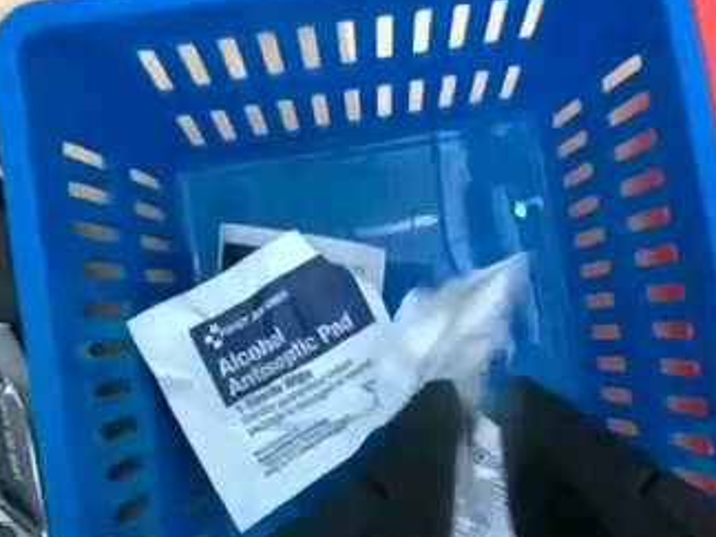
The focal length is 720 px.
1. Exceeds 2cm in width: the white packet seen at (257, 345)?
Yes
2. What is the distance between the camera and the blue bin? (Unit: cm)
It's about 15.7cm away.
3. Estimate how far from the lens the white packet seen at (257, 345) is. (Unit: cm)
Depth: 14.3cm.
